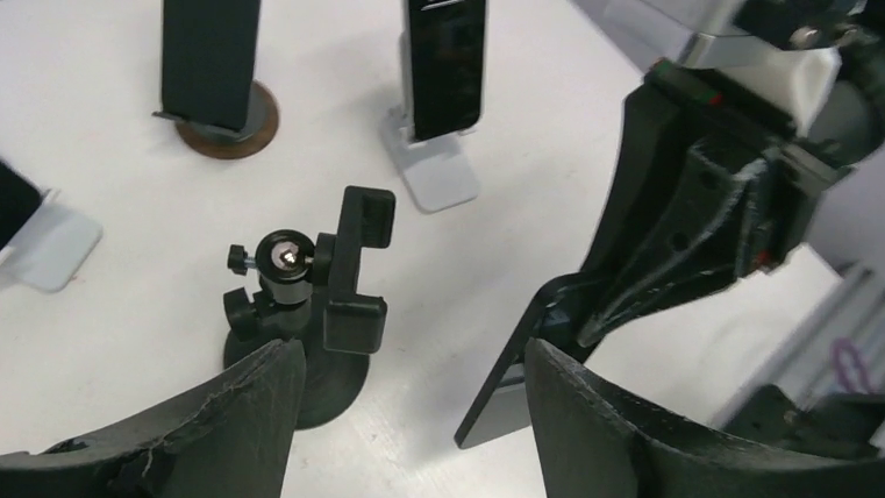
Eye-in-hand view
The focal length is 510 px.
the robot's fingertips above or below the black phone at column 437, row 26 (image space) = below
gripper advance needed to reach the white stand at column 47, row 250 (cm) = 18.5
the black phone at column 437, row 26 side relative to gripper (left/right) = right
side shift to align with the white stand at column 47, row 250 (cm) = left by 28.7
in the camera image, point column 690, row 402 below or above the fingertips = below
